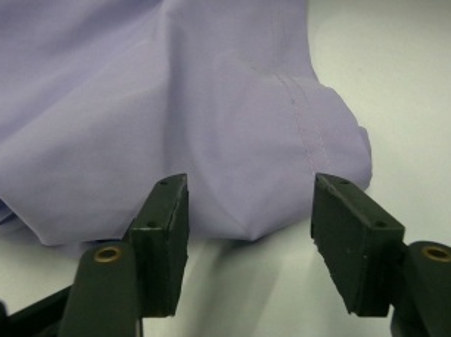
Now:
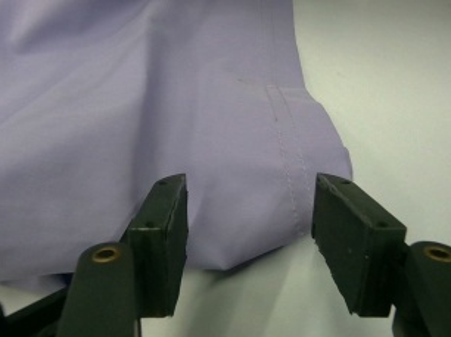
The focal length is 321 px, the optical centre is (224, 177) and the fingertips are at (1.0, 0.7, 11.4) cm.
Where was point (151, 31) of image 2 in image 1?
[170, 24]
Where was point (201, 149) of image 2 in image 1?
[225, 134]
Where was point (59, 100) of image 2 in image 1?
[95, 85]
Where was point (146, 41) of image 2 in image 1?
[167, 33]
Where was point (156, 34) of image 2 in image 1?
[175, 26]
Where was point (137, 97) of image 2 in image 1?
[163, 84]
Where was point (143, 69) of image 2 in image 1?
[166, 58]
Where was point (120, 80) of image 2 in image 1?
[148, 67]
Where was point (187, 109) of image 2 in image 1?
[210, 97]
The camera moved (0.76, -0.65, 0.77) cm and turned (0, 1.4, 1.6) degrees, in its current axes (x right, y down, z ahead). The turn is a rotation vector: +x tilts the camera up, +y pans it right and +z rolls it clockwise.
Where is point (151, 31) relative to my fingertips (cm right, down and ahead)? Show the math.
Match in image 1: (170, 24)
Lens distortion: small
Corrected for the turn = (170, 24) rotated by (0, -1.4, -1.6) degrees = (158, 25)
Shift in x = 158 - 151 = 7 px, too small to triangulate
Depth: about 16.6 cm
Right of the camera = (x - centre x) * depth / focal length = (151 - 224) * 16.6 / 321 = -3.8 cm
Down from the camera = (y - centre y) * depth / focal length = (31 - 177) * 16.6 / 321 = -7.6 cm
Offset = (right, down, depth) - fingertips = (-3.8, -7.6, 16.6) - (1.0, 0.7, 11.4) = (-4.8, -8.3, 5.2) cm
Would closing now pinch that exact spot? no
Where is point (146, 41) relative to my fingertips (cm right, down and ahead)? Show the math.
Match in image 1: (167, 33)
Lens distortion: small
Corrected for the turn = (167, 33) rotated by (0, -1.4, -1.6) degrees = (155, 34)
Shift in x = 155 - 146 = 9 px, too small to triangulate
Depth: about 15.8 cm
Right of the camera = (x - centre x) * depth / focal length = (146 - 224) * 15.8 / 321 = -3.8 cm
Down from the camera = (y - centre y) * depth / focal length = (41 - 177) * 15.8 / 321 = -6.7 cm
Offset = (right, down, depth) - fingertips = (-3.8, -6.7, 15.8) - (1.0, 0.7, 11.4) = (-4.8, -7.4, 4.4) cm
Would closing now pinch that exact spot? no
